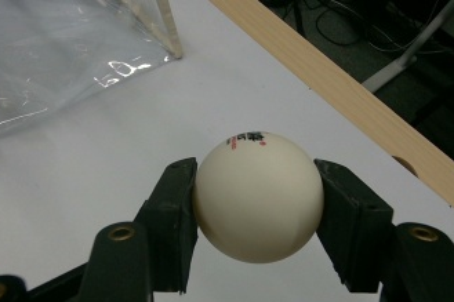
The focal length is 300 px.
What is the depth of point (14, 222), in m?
0.229
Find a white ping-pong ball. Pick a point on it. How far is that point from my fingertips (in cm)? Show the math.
Where the fingertips would meet: pixel (253, 182), depth: about 11.2 cm
White ping-pong ball: pixel (257, 193), depth: about 7.8 cm
Forward = object depth - fingertip depth = 7.8 - 11.2 = -3.4 cm
Right of the fingertips: about -0.2 cm
Down from the fingertips: about 0.1 cm
Straight-line distance = sqrt(forward^2 + right^2 + down^2) = sqrt((-3.4)^2 + (-0.2)^2 + 0.1^2) = 3.4 cm
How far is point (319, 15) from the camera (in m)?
1.567
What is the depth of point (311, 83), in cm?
39.9
